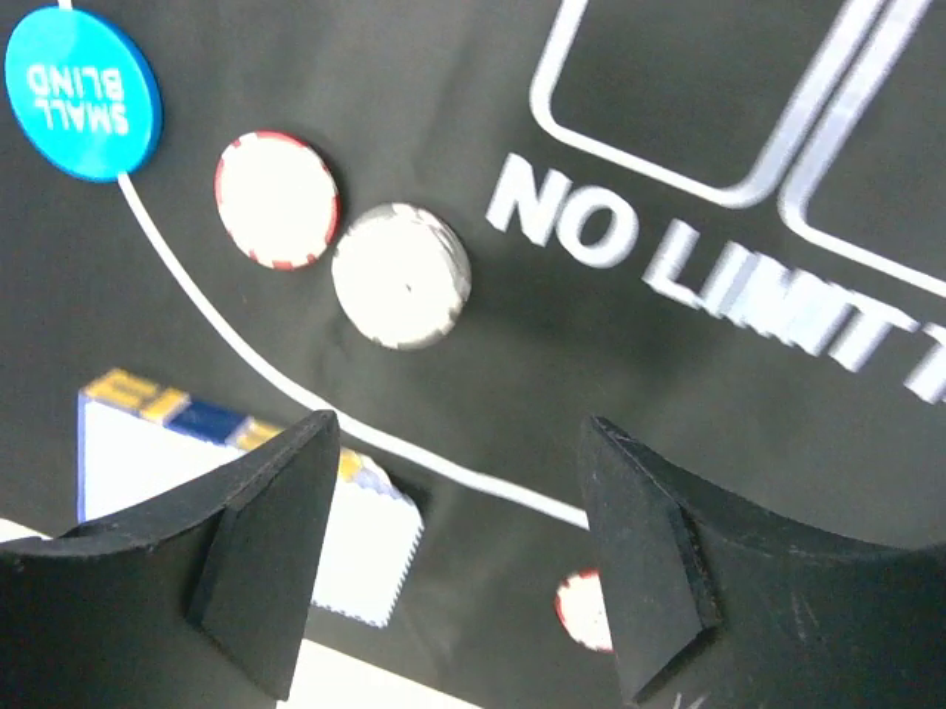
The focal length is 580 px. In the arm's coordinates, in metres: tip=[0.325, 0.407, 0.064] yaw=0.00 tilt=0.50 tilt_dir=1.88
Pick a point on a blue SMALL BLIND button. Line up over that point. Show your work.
Blue SMALL BLIND button: pixel (80, 81)
Going straight down, the gripper lands at: (487, 344)
Error right in the image ≈ -0.130 m
Error up in the image ≈ 0.082 m
Image right, in the arm's axes = (cos(yaw), sin(yaw)) = (cos(0.00), sin(0.00)) = (1.000, 0.000)
Image up, in the arm's axes = (-sin(yaw), cos(yaw)) = (0.000, 1.000)
Move = error right * image right + error up * image up = -0.130 * (1.000, 0.000) + 0.082 * (0.000, 1.000) = (-0.130, 0.082) m
Target = tip + move = (0.325, 0.407) + (-0.130, 0.082) = (0.195, 0.489) m
Distance to move = sqrt((-0.130)^2 + 0.082^2) = 0.154 m
Lined up before the move (within 0.02 m)? 0.154 >= 0.02, so no
